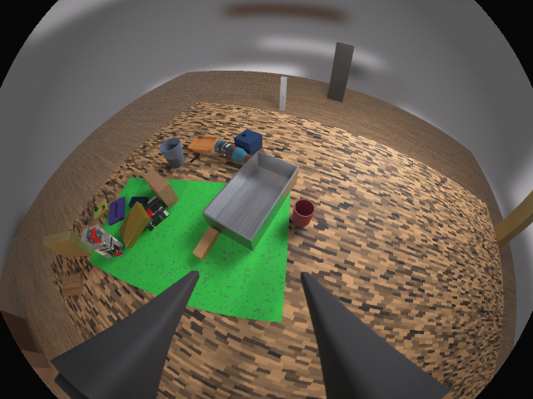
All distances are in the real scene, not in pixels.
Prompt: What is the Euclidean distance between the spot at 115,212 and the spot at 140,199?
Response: roughly 104 mm

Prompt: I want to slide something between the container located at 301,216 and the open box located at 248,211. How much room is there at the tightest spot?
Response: roughly 34 mm

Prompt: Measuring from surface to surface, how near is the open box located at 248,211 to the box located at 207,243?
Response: roughly 6 mm

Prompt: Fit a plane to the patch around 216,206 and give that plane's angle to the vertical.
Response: roughly 1 degree

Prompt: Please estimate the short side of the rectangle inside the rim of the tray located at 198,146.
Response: roughly 71 mm

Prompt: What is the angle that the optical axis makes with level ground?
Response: roughly 54 degrees

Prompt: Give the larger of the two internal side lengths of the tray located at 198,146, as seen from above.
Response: roughly 84 mm

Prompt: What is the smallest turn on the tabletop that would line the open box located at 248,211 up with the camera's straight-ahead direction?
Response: roughly 29 degrees

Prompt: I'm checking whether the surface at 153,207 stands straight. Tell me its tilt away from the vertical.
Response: roughly 90 degrees

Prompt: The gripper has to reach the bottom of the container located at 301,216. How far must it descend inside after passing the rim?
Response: roughly 45 mm

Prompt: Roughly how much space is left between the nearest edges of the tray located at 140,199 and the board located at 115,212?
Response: roughly 21 mm

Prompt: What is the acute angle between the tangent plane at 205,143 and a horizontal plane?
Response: roughly 1 degree

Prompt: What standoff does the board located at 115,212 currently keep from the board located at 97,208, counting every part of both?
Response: roughly 19 mm

